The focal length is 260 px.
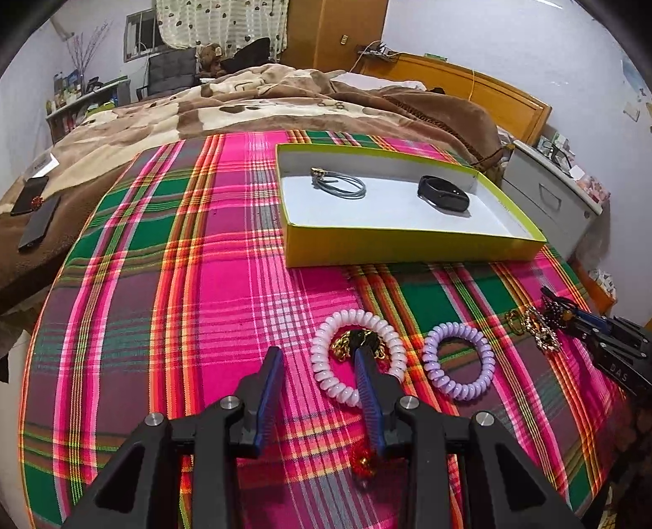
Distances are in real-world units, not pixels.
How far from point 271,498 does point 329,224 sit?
0.627 feet

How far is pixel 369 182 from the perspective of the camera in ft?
0.898

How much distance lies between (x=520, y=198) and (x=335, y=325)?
0.964m

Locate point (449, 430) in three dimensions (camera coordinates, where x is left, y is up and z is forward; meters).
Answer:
(-0.041, -0.054, 0.064)

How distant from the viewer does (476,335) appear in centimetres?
14.2

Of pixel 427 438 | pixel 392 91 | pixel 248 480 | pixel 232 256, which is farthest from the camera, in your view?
pixel 392 91

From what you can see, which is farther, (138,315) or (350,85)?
(350,85)

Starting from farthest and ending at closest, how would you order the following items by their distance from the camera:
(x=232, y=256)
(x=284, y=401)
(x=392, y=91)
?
(x=392, y=91) > (x=232, y=256) > (x=284, y=401)

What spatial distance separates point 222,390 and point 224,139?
0.359 metres

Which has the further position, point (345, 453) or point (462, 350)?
point (462, 350)

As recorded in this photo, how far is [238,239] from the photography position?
183mm

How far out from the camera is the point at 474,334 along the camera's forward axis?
0.143m

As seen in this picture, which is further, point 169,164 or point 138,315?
point 169,164

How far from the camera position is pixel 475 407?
11.4 centimetres

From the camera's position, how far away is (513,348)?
0.481ft

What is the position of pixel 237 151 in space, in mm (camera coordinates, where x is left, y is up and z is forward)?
(116, 152, 305)

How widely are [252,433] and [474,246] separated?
203mm

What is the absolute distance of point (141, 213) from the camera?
0.193 meters

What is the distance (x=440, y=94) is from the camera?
2.588 feet

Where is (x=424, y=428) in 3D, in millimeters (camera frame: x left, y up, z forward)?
(-30, -49, 62)

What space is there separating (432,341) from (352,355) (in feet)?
0.162

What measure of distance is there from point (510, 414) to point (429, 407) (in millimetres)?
102

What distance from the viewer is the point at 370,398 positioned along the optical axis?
0.083 meters
